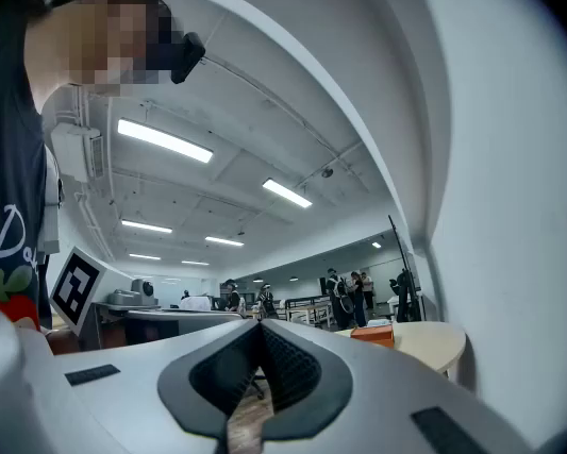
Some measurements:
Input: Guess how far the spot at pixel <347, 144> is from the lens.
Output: About 91.9 inches from the camera.
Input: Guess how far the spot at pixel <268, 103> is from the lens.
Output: About 71.4 inches from the camera.
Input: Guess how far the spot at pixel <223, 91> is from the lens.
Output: About 61.4 inches from the camera.
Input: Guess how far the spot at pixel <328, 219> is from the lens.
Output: About 169.2 inches from the camera.
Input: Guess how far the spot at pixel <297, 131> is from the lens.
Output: About 87.9 inches from the camera.
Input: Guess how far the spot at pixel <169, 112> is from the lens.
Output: About 60.6 inches from the camera.
